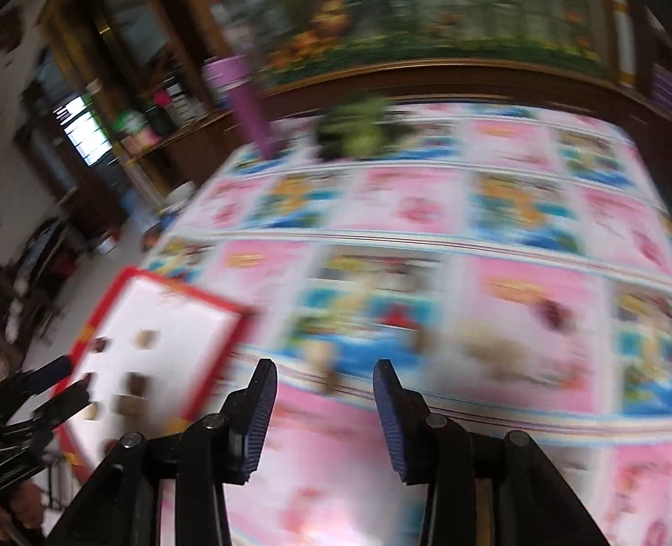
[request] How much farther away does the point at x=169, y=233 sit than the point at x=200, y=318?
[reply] Depth difference is 13.7 cm.
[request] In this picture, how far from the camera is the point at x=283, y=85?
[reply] About 114.0 cm.
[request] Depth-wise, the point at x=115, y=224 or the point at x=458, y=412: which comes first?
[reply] The point at x=458, y=412 is closer.
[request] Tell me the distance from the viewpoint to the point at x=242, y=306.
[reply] About 27.7 cm from the camera.
